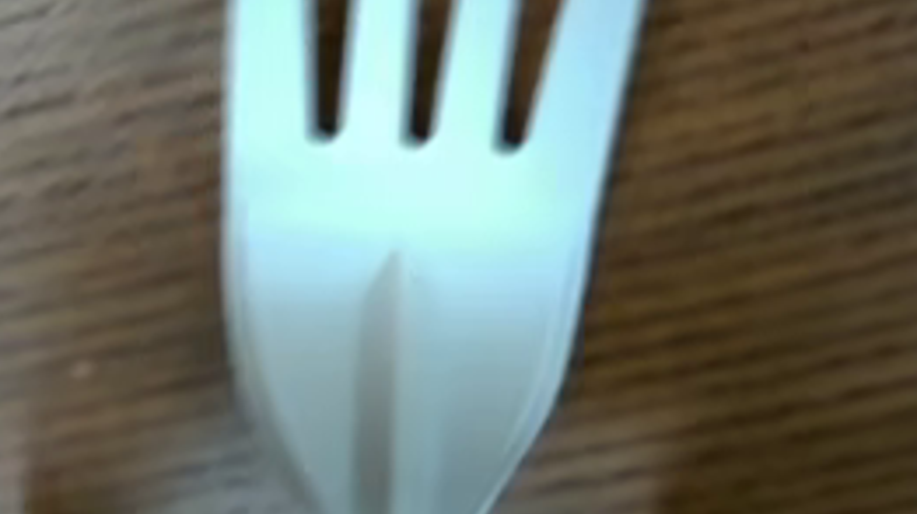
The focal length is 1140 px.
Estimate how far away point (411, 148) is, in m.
0.079
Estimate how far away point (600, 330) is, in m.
0.089
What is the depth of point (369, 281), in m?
0.082
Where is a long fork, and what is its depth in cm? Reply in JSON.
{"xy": [404, 243], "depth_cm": 8.1}
